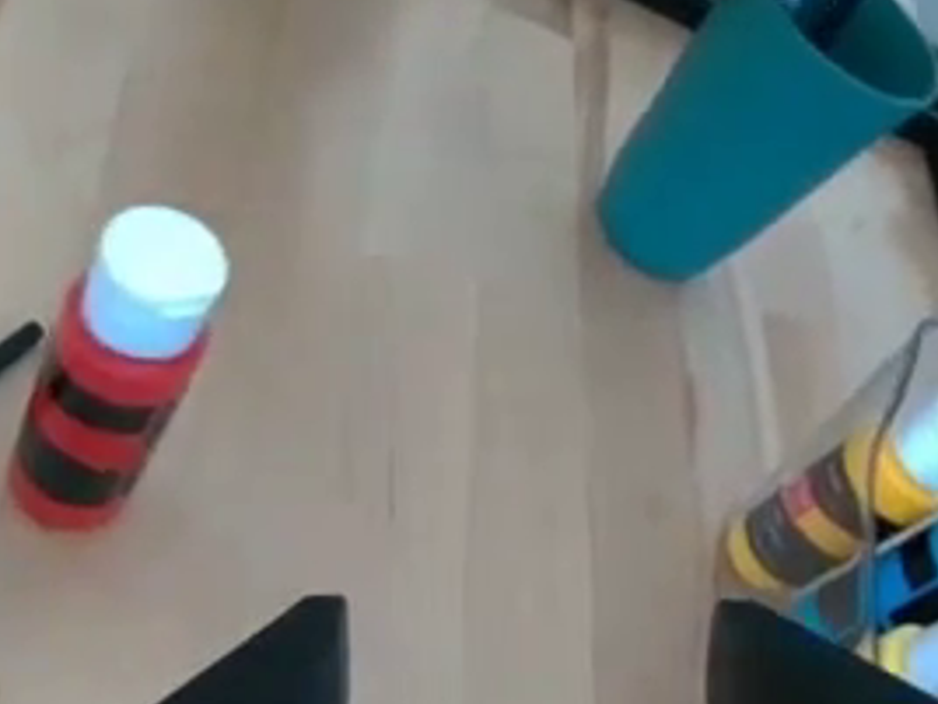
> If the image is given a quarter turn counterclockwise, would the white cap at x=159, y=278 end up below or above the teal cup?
below
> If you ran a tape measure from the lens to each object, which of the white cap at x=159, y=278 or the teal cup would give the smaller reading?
the white cap
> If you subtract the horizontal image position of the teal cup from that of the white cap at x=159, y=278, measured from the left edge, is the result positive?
no
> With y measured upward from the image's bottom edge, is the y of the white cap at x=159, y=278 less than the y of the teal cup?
yes
